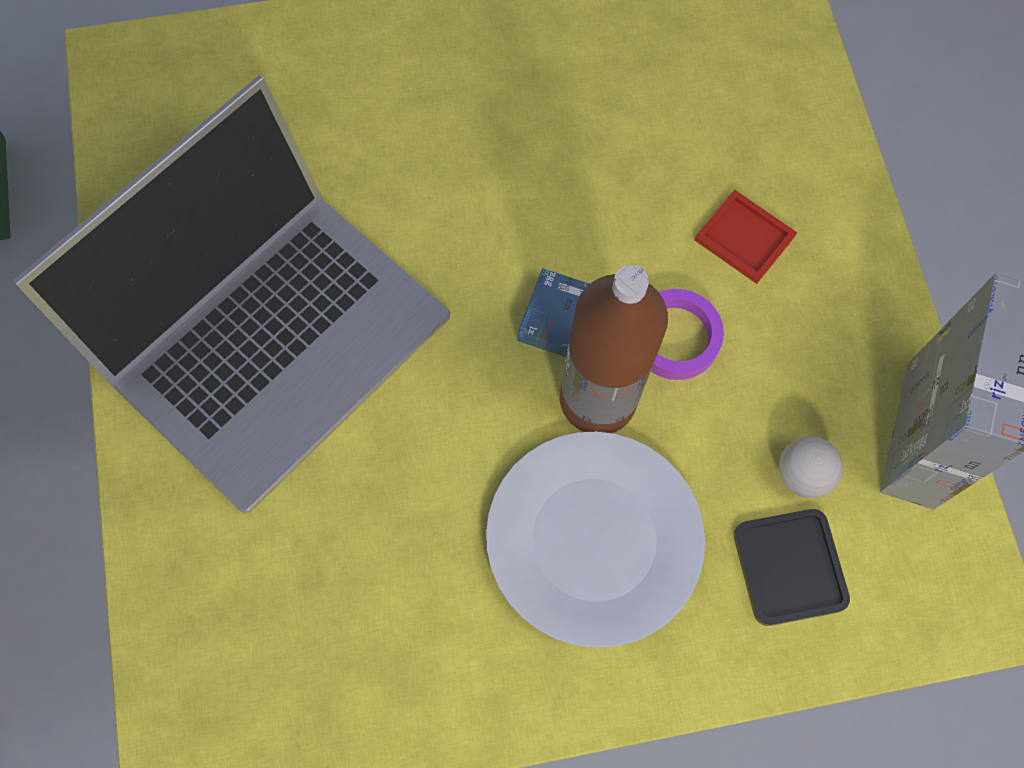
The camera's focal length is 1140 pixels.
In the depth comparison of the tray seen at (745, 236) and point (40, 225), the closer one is the tray seen at (745, 236).
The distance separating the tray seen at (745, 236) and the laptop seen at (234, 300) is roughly 0.60 metres.
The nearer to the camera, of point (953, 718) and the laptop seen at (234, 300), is the laptop seen at (234, 300).
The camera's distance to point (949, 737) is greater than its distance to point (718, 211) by 0.69 metres.
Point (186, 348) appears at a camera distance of 1.29 metres.
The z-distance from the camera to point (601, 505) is 1.24 metres.
